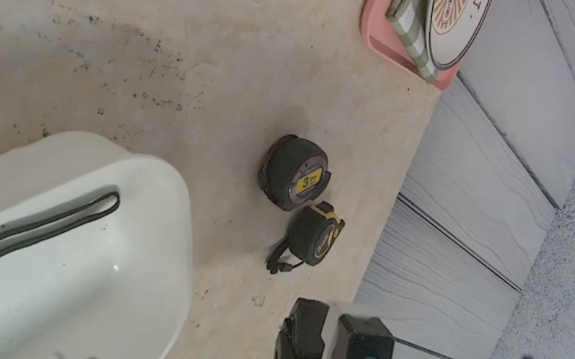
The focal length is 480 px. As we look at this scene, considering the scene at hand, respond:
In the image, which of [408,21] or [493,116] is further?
[493,116]

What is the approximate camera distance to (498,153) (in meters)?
0.726

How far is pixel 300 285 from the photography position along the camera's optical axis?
25.40 inches

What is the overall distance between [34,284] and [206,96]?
0.523 feet

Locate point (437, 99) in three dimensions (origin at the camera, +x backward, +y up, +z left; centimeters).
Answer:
(-73.1, 11.8, -23.2)

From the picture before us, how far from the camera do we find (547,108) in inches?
27.29

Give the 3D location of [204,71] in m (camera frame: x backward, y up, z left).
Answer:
(-0.346, 0.075, 0.059)

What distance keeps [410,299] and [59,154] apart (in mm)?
650

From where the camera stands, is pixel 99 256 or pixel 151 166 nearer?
pixel 151 166

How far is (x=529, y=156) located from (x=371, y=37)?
0.357m

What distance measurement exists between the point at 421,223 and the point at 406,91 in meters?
0.228

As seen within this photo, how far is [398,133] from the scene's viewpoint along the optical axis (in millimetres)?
678

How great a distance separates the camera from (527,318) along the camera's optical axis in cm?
72.3

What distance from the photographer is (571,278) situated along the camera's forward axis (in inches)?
27.34

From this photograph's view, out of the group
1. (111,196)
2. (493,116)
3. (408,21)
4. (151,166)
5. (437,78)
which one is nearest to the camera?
(151,166)

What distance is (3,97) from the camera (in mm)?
247

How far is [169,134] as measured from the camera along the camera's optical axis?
0.348 metres

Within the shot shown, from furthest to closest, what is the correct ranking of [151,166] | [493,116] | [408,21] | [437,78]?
1. [493,116]
2. [437,78]
3. [408,21]
4. [151,166]

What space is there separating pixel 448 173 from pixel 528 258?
15.4 centimetres

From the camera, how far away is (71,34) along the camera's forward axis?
25.8 cm

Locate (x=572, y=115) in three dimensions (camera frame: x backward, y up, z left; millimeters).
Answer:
(-679, 88, -407)

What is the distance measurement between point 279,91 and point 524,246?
1.581 feet

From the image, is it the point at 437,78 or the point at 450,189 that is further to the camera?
the point at 450,189
